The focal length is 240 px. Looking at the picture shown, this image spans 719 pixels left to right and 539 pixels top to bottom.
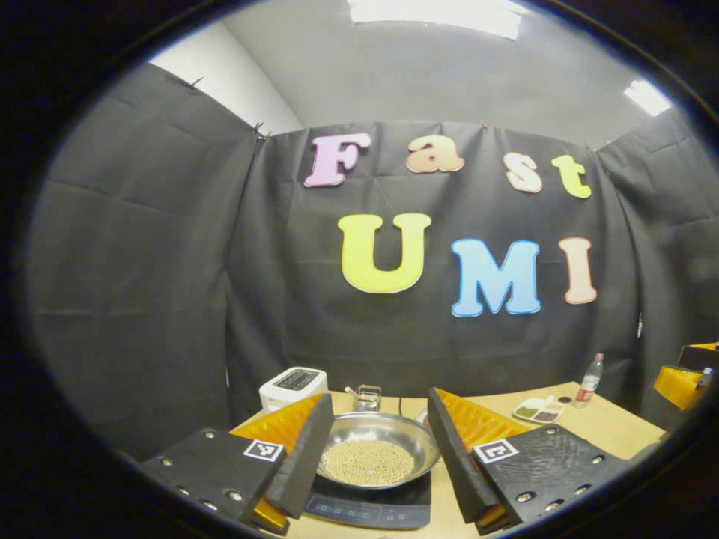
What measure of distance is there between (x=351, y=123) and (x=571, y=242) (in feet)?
4.168

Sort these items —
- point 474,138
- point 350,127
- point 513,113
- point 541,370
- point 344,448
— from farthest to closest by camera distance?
point 513,113 > point 350,127 > point 474,138 > point 541,370 > point 344,448

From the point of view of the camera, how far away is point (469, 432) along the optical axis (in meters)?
0.077

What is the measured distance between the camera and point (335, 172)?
0.988 m

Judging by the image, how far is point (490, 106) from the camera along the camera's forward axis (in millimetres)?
1590

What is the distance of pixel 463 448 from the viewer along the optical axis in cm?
6.3

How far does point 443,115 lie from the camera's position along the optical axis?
6.317ft

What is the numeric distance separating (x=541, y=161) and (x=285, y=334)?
1532 millimetres

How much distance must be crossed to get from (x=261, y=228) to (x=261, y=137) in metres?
0.757

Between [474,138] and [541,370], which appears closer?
[541,370]

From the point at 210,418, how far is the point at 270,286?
0.716 m

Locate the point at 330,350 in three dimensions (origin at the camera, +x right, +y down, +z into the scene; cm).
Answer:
(-11.6, 35.4, 87.3)

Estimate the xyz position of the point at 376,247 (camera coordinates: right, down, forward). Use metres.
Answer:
(0.063, -0.094, 0.895)

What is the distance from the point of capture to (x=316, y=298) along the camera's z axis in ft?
2.963

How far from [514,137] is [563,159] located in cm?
31.3

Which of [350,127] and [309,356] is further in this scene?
[350,127]

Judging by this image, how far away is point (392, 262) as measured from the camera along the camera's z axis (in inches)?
34.53

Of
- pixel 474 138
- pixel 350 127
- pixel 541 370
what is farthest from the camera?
pixel 350 127

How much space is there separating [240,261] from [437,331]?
2.880 ft

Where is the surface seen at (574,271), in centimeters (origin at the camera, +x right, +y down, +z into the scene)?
(91.3, 0.3, 71.6)

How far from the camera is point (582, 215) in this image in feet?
2.423

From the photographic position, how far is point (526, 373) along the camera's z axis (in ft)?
2.333

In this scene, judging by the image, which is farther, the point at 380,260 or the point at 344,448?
the point at 380,260
